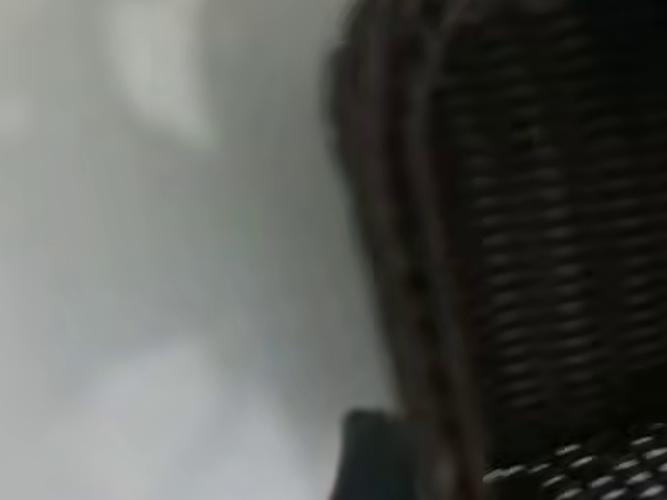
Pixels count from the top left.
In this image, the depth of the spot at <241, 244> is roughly 30.1cm.
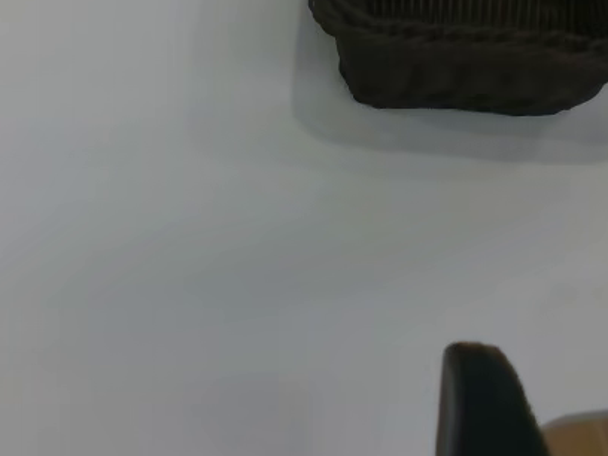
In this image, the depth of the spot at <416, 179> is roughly 52.6cm.
